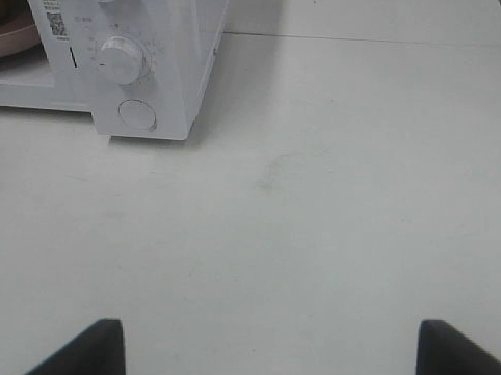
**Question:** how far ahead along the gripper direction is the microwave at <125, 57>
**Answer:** 36.2 cm

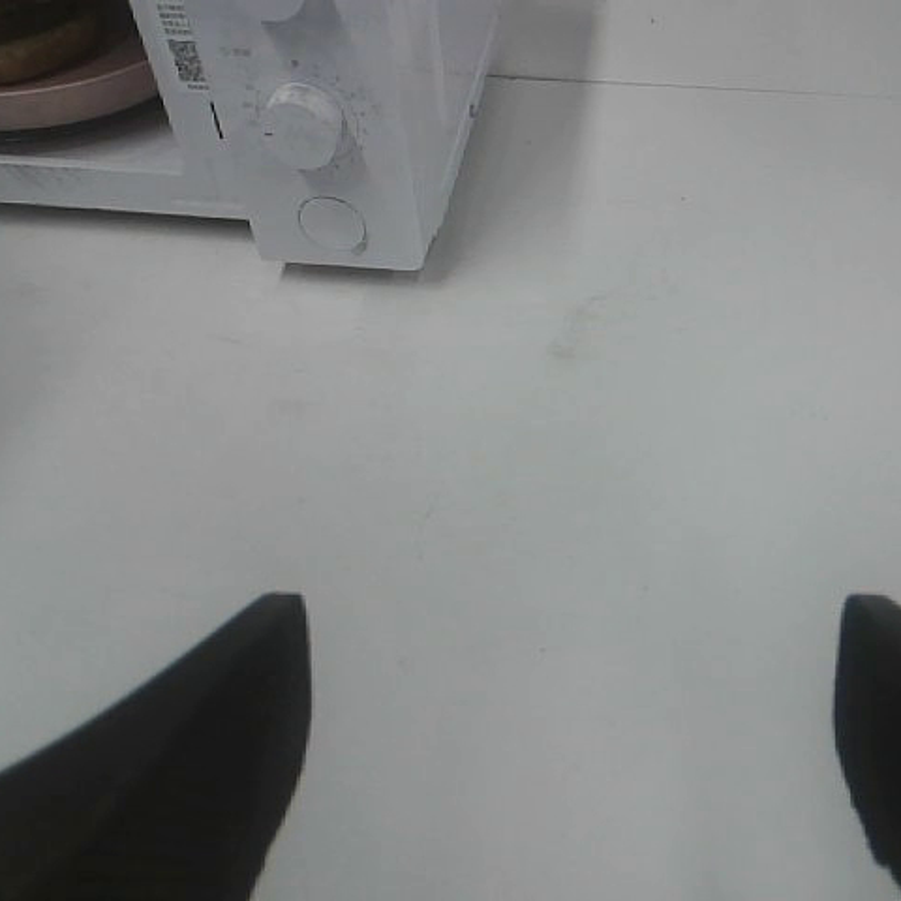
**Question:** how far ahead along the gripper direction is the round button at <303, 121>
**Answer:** 36.2 cm

